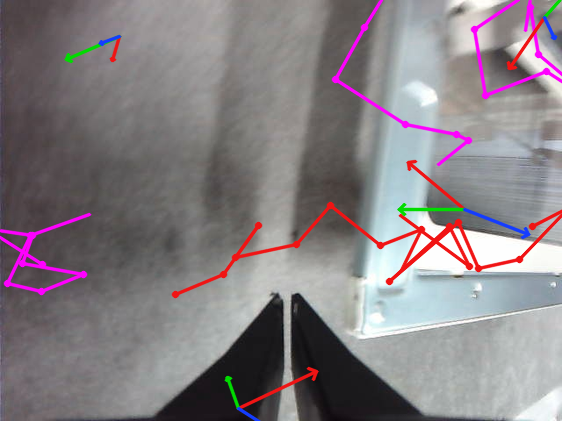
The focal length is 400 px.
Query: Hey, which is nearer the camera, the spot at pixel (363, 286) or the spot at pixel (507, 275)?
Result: the spot at pixel (363, 286)
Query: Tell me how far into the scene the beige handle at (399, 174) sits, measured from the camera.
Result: 134 mm
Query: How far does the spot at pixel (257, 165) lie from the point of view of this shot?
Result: 149 mm
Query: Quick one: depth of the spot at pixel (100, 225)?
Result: 115 mm
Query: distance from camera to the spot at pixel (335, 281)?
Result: 185 mm
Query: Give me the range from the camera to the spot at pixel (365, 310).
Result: 129 mm
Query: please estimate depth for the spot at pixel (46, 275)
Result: 108 mm
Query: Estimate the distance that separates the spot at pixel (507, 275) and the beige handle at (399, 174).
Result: 119 mm
